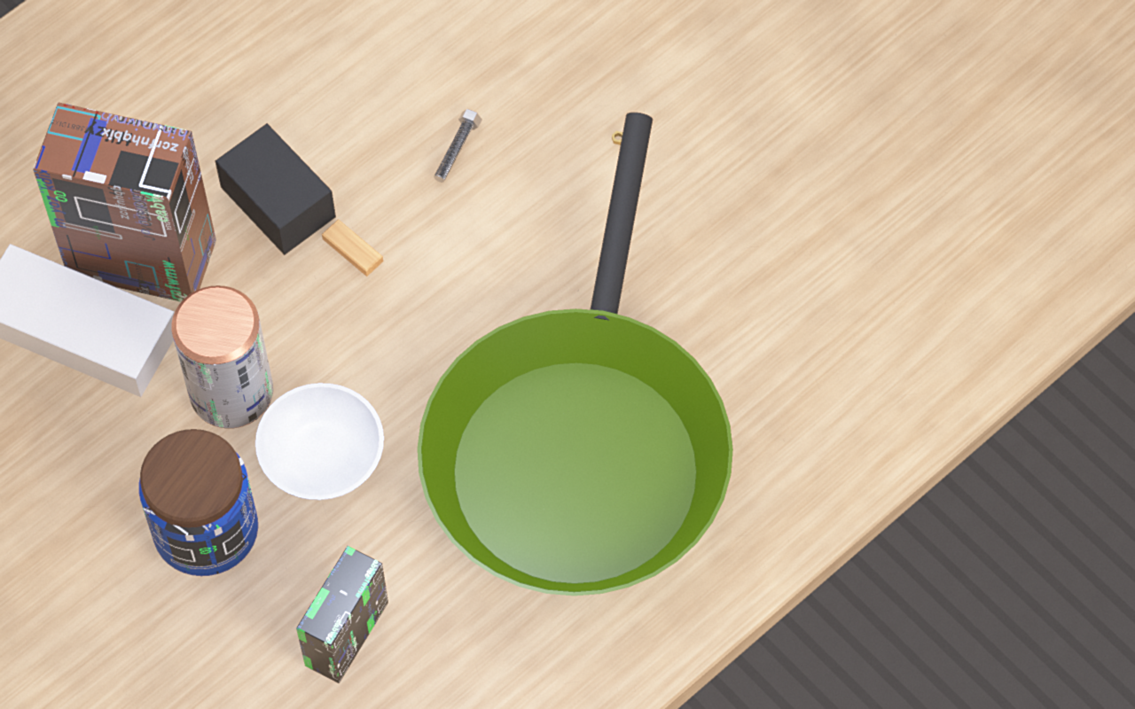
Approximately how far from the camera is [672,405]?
2441 millimetres

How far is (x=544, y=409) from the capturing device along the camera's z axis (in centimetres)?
244.2

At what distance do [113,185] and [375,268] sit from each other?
253 mm

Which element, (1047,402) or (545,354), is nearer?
(545,354)

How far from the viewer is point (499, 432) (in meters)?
2.433

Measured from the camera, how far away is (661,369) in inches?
95.94

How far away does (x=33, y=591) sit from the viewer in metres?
2.381

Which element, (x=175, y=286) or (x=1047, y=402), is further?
(x=1047, y=402)

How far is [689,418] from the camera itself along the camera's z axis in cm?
242.8

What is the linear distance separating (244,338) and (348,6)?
0.395 metres

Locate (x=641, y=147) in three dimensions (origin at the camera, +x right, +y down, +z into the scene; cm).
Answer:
(5.8, -16.3, 247.1)

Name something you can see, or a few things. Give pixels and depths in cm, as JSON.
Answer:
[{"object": "box", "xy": [342, 614], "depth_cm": 228.6}]

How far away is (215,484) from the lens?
2.305 m

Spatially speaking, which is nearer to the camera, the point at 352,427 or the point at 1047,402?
the point at 352,427

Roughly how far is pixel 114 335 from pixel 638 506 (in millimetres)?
429

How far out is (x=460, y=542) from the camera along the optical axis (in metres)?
2.353

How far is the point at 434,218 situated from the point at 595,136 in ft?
0.493

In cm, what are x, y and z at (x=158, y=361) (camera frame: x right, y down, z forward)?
(-32.1, 0.5, 245.8)
